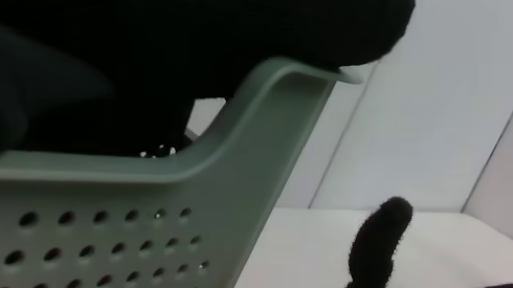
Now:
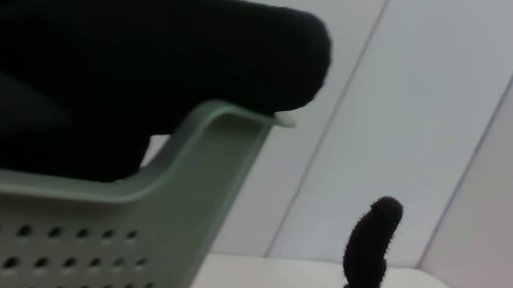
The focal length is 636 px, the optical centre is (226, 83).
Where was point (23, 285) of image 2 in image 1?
[67, 277]
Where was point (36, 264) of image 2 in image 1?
[81, 253]
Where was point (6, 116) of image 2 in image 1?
[38, 90]
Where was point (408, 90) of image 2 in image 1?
[457, 31]
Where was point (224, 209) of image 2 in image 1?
[284, 178]
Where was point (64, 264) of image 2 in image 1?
[112, 250]
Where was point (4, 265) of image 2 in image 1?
[45, 257]
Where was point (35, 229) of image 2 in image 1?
[78, 216]
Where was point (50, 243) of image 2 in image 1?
[96, 229]
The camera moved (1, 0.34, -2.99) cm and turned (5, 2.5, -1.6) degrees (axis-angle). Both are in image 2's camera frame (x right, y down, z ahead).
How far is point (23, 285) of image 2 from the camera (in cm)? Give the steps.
In image 1: (67, 277)
Lens distortion: small
Corrected for the turn = (67, 277) rotated by (-5, -2.5, 1.6) degrees = (25, 337)
Shift in y = 337 - 285 = 52 px
Pixels from centre = 337 - 83 = 254 px
Depth = (focal length * move down - pixels from centre * move ahead) / shift = (636 * 0.34 - 254 * (-2.99)) / 52 = (216.24 - (-759.46)) / 52 = 975.7 / 52 = 18.8 cm
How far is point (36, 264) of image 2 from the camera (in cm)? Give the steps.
In image 1: (81, 253)
Lens distortion: small
Corrected for the turn = (81, 253) rotated by (-5, -2.5, 1.6) degrees = (41, 312)
Shift in y = 312 - 264 = 48 px
Pixels from centre = 312 - 83 = 229 px
Depth = (focal length * move down - pixels from centre * move ahead) / shift = (636 * 0.34 - 229 * (-2.99)) / 48 = (216.24 - (-684.71)) / 48 = 900.95 / 48 = 18.8 cm
